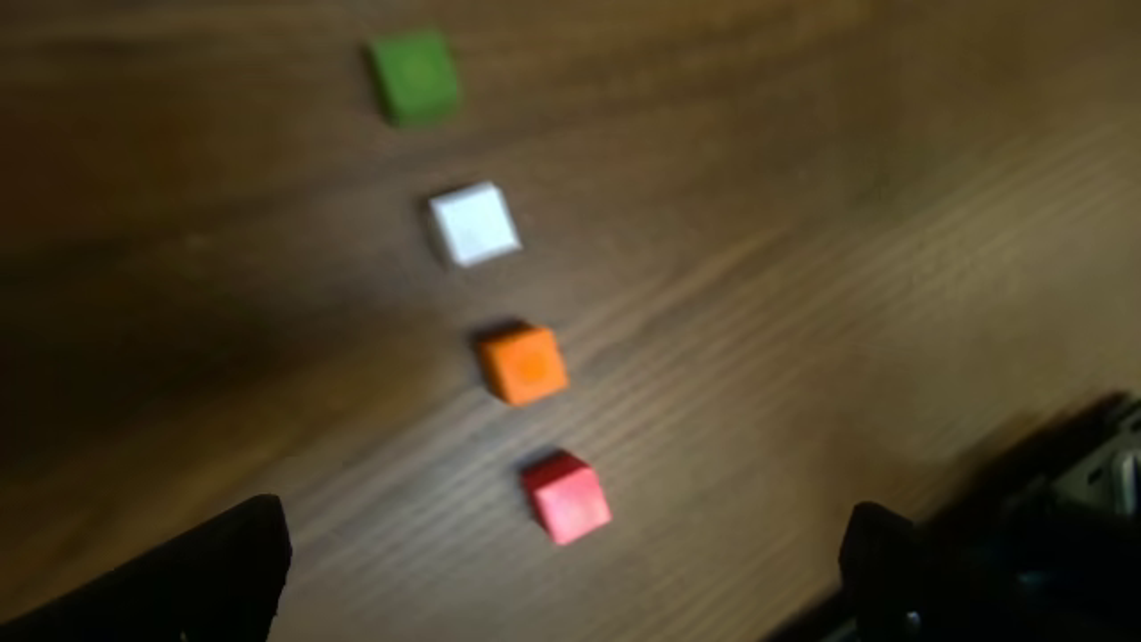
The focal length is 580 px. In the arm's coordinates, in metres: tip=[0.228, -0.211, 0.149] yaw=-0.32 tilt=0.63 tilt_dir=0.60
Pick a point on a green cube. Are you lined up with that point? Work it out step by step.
Green cube: at (414, 79)
Spot straight below the gripper: (431, 411)
Offset right in the image: about -0.013 m
Offset up in the image: about 0.127 m
Image right, in the arm's axes = (cos(yaw), sin(yaw)) = (cos(-0.32), sin(-0.32)) = (0.949, -0.315)
Image up, in the arm's axes = (-sin(yaw), cos(yaw)) = (0.315, 0.949)
Move = offset right * image right + offset up * image up = -0.013 * (0.949, -0.315) + 0.127 * (0.315, 0.949) = (0.028, 0.125) m
Target = tip + move = (0.228, -0.211) + (0.028, 0.125) = (0.256, -0.086) m
Distance to move = sqrt(0.028^2 + 0.125^2) = 0.128 m
Lined up (within 0.02 m)? 0.128 >= 0.02, so no
